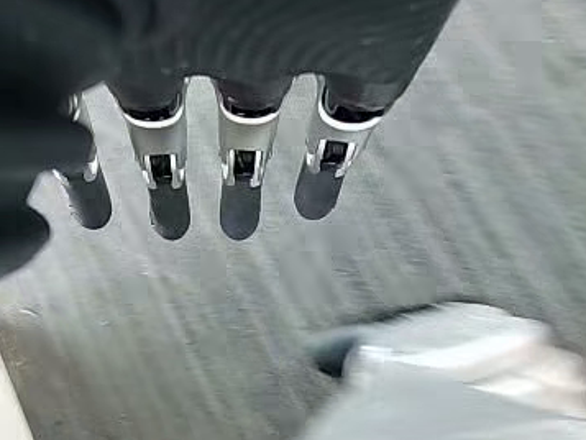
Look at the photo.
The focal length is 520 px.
(1) Is pixel (547, 320) out past 80 cm from the camera? Write 1 for yes and 0 for no.
Solution: 0
(2) Need to know the nearer one: pixel (222, 58) or pixel (494, 311).
Solution: Pixel (222, 58).
(3) How long would a straight line from pixel (521, 69) to pixel (222, 58) be (centimeters)? Round it.
Solution: About 65 cm.
(4) Does pixel (181, 386) fall at a range of less than 46 cm from the camera? Write 1 for yes and 0 for no.
Solution: 0
(5) How much distance separates the camera from pixel (248, 317) (centimeters)? Round it.
Solution: About 68 cm.
(6) What's the camera's distance to pixel (522, 210) (centimeters)? Round it.
Solution: About 64 cm.
